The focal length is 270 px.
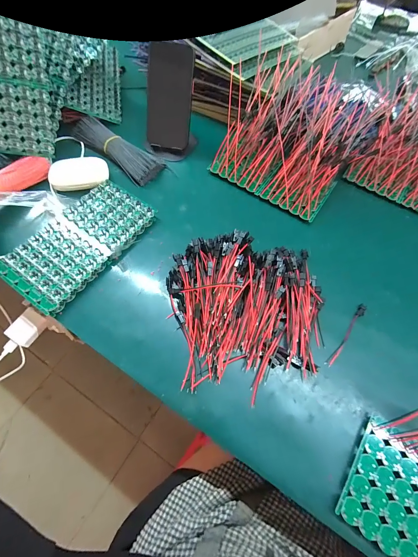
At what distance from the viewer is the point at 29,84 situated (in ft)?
1.348

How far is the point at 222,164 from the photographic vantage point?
0.466m

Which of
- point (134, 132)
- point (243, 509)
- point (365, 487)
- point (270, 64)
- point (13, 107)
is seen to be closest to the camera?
point (365, 487)

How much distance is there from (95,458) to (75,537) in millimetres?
182

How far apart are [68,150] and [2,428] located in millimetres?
1000

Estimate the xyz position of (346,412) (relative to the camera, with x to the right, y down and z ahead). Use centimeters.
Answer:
(16.0, 15.6, 31.6)

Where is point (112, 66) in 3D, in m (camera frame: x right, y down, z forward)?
(-0.196, -0.432, 0.555)

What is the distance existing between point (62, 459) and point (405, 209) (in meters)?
1.100

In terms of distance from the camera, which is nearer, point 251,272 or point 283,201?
point 251,272

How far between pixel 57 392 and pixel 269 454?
892 millimetres

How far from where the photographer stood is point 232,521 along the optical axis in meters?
0.338

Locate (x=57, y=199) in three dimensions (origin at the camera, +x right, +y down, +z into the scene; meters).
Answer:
(-0.235, -0.123, 0.423)

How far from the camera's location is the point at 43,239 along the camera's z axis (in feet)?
1.257

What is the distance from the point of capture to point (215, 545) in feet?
1.044

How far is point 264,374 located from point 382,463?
14.7 cm

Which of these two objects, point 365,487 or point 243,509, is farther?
point 243,509

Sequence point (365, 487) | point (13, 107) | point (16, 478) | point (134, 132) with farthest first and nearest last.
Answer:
1. point (16, 478)
2. point (134, 132)
3. point (13, 107)
4. point (365, 487)

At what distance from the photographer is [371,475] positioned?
28.0 centimetres

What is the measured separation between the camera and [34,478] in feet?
2.634

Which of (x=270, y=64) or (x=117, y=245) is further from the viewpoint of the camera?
(x=270, y=64)

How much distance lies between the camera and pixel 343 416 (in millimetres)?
314

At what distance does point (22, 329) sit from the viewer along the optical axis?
1.315 feet

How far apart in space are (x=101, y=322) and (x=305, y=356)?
0.258m
